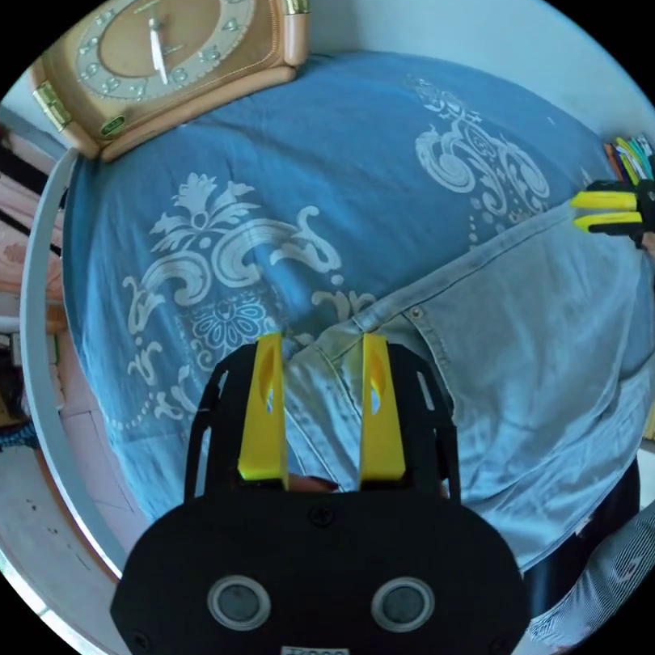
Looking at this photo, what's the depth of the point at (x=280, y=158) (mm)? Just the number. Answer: 234
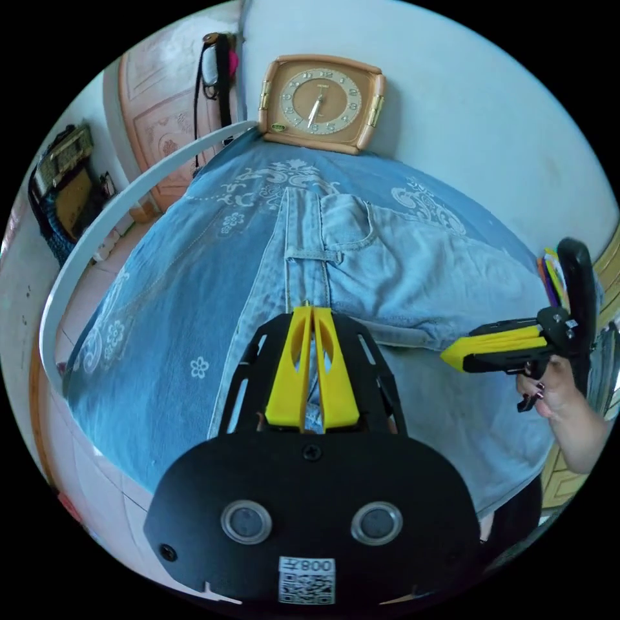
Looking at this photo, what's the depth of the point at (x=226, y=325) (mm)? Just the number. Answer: 216
